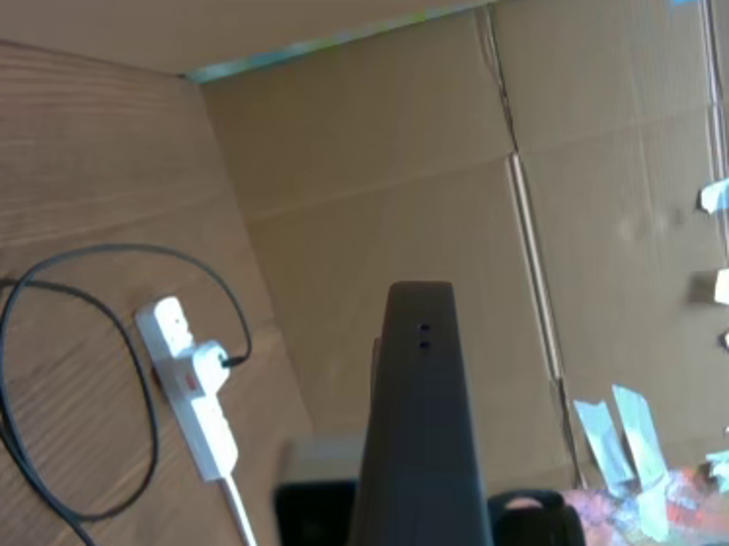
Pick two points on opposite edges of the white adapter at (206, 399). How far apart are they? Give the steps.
True size ≈ 20.5 cm
Edges: (163, 298), (234, 463)
Apparent size = √((234 − 163)² + (463 − 298)²) = 180 px
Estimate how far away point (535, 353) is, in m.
1.067
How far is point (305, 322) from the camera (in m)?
1.067
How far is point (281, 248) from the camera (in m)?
1.026
